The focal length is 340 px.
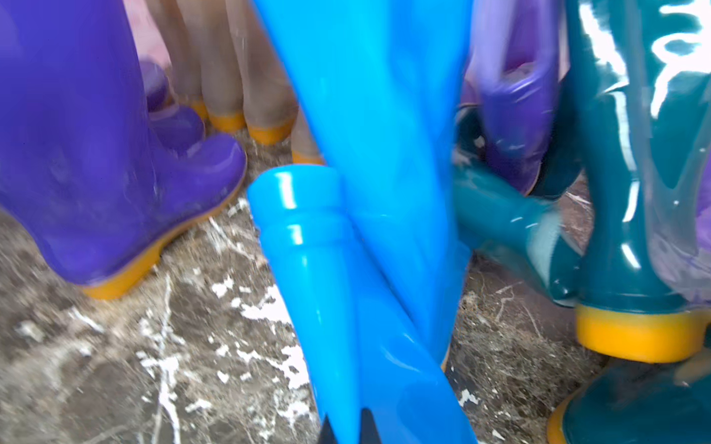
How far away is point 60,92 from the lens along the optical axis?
0.739ft

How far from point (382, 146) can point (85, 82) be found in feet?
0.749

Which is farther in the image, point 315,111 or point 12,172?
point 12,172

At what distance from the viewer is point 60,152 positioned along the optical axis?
0.240 m

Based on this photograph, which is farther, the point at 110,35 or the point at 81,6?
the point at 110,35

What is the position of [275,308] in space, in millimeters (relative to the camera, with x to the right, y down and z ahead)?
(-83, 84, 342)

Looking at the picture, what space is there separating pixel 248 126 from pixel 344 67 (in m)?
0.401

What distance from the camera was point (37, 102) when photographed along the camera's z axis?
0.715 ft

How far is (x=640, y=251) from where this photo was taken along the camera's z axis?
20.8 cm

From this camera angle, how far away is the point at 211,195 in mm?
398

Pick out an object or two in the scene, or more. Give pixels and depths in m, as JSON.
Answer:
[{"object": "rain boots", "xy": [367, 63], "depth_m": 0.140}]

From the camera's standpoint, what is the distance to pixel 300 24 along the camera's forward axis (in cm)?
13.5

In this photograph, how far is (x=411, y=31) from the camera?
0.149m

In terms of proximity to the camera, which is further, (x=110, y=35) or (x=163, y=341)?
(x=163, y=341)

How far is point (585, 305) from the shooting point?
0.747 ft

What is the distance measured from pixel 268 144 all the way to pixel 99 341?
321 mm

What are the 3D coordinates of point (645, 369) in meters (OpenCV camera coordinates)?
(0.188, 0.090, 0.222)

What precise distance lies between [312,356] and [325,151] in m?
0.095
